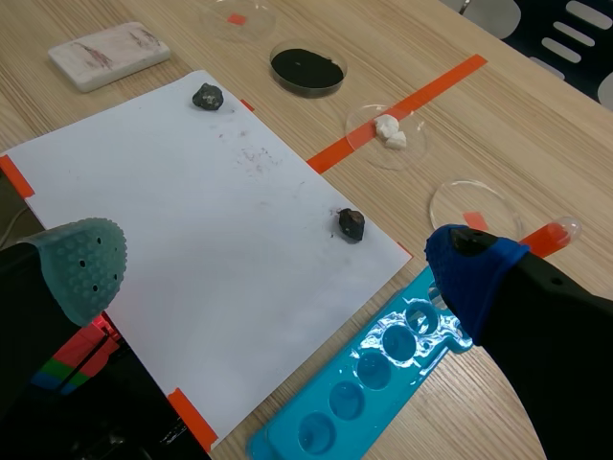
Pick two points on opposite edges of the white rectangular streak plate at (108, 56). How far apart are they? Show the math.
Physical size ~ 9.9 cm
Opposite edges: (62, 72), (156, 38)
Apparent size = sqrt((156 - 62)**2 + (72 - 38)**2) = 100 px
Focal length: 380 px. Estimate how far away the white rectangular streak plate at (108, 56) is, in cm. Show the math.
Depth = focal length * physical size / apparent size = 380 * 9.9 / 100 = 37.6 cm
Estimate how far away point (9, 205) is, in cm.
30.5
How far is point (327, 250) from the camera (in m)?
0.32
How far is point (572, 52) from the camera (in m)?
0.96
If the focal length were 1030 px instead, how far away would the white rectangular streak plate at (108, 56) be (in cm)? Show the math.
Depth = focal length * physical size / apparent size = 1030 * 9.9 / 100 = 102.0 cm
